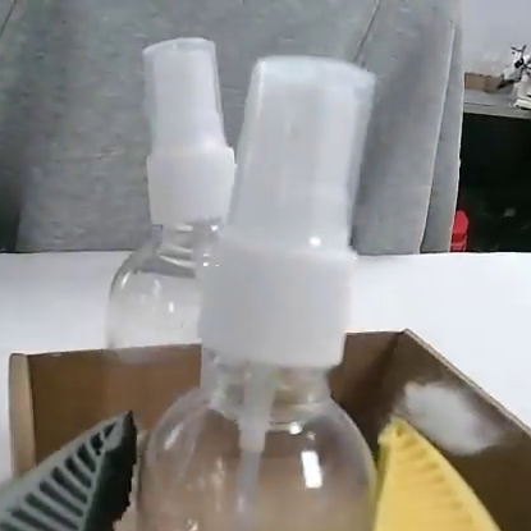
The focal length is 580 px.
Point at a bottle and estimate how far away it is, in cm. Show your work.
Position in the image: (190, 165)
Edge pixels: (156, 344), (199, 39)
Size in pixels = √((199 − 156)² + (344 − 39)²) = 308 px
True size ≈ 7.8 cm
Depth = focal length × true size ÷ size in pixels = 580 × 7.8 ÷ 308 = 14.7 cm
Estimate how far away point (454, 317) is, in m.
0.360
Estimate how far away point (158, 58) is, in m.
0.138
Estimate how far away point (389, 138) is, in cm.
39.9
